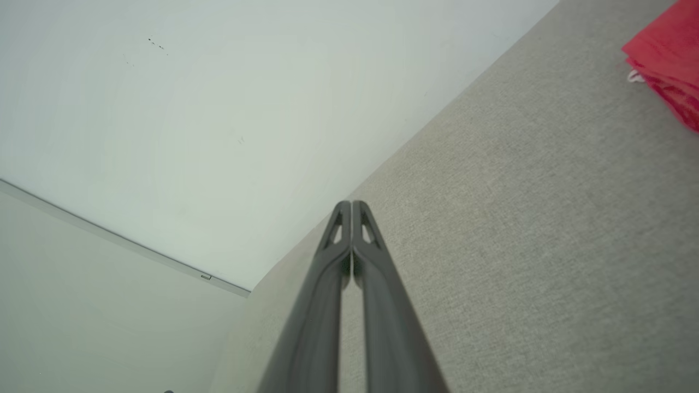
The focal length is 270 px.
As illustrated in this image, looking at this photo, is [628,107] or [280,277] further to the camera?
[280,277]

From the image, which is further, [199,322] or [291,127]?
[199,322]

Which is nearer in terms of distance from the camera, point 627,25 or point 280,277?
point 627,25

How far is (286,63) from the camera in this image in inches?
22.66

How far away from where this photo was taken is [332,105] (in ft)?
2.037

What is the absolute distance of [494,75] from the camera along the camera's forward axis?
0.357m

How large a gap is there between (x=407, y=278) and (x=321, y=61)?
1.601ft

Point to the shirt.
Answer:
(671, 66)

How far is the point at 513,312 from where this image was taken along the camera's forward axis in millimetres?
178

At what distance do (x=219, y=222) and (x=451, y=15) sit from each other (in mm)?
861

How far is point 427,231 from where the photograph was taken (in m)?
0.282

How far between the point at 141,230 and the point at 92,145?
34.3 centimetres

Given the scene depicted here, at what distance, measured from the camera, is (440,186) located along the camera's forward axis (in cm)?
30.5

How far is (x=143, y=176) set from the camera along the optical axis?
0.796 metres

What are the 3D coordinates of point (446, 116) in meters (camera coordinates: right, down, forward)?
(0.149, -0.117, 0.404)

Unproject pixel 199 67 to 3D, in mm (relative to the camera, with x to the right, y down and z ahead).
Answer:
(-337, -284, 596)

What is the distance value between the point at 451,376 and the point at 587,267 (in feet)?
0.383

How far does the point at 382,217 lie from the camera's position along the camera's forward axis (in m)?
0.370
